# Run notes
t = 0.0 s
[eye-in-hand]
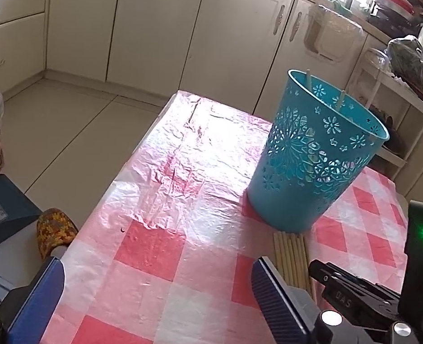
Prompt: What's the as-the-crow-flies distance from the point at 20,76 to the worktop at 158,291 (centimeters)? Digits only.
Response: 134.2

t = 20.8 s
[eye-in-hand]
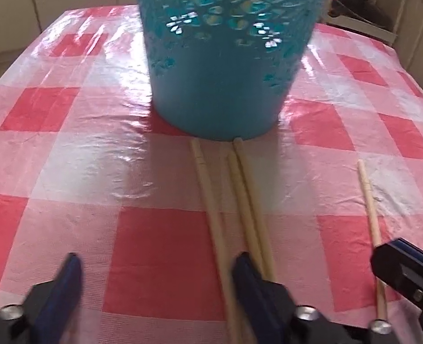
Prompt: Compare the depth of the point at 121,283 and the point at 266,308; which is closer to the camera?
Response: point at 266,308

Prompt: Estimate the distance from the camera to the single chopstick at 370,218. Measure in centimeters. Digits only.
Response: 15.7

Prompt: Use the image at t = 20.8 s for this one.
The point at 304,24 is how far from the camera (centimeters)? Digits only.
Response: 12.7

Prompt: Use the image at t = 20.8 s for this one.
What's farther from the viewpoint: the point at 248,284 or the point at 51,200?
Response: point at 51,200

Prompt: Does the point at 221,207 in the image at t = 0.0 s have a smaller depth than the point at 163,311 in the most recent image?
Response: No

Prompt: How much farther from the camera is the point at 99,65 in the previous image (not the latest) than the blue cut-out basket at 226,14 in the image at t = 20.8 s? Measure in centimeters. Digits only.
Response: 113.1

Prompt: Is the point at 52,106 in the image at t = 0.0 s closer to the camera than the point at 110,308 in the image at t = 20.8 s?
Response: No

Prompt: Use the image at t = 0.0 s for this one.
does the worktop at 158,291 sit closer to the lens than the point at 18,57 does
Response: Yes

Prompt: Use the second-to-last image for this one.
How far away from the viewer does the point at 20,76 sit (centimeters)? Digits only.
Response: 106.1

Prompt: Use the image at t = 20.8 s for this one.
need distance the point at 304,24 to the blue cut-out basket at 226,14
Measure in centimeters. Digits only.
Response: 4.5

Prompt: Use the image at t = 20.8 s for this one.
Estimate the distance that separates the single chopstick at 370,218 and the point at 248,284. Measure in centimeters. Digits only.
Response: 10.7

